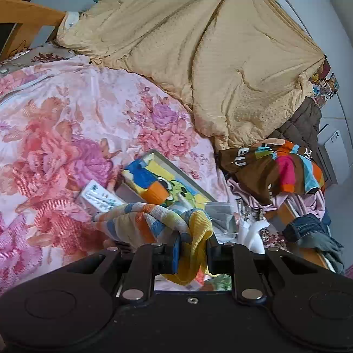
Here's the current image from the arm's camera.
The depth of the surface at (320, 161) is 172.1 centimeters.
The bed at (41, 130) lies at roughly 25.9 centimeters from the camera.
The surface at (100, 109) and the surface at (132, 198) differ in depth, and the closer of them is the surface at (132, 198).
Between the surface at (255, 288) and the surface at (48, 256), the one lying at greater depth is the surface at (48, 256).
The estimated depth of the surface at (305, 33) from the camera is 100.1 centimeters.
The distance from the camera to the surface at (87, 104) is 45.4 centimeters.
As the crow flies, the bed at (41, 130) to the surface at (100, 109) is 29.5 centimeters.
